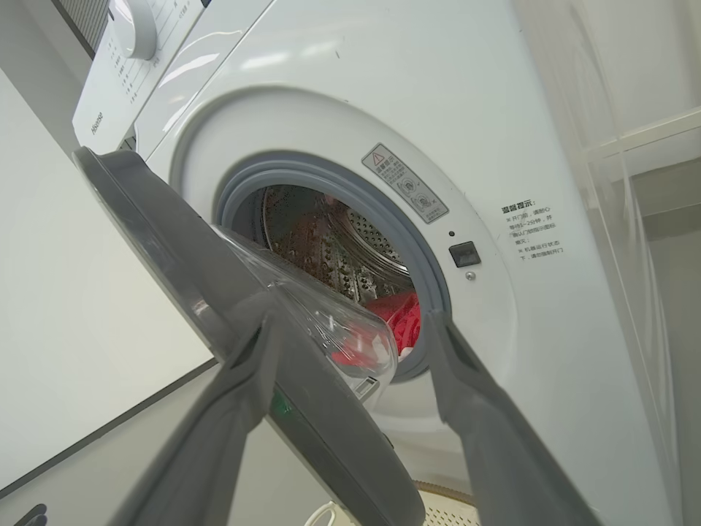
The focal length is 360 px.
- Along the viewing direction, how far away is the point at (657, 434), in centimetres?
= 27.7
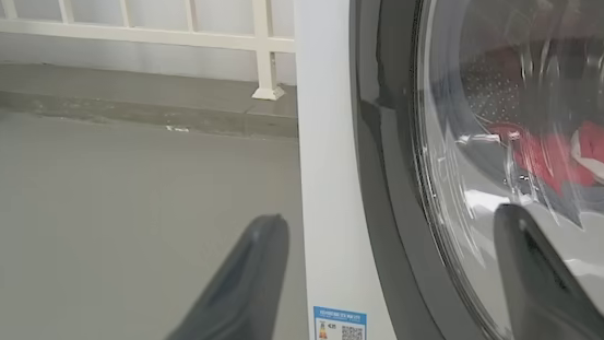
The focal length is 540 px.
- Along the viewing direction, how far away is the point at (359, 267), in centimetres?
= 58.4
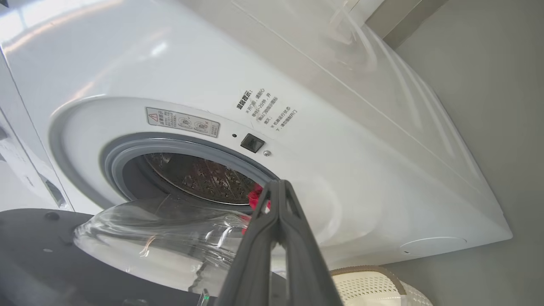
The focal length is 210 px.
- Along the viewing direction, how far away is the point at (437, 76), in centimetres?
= 52.5
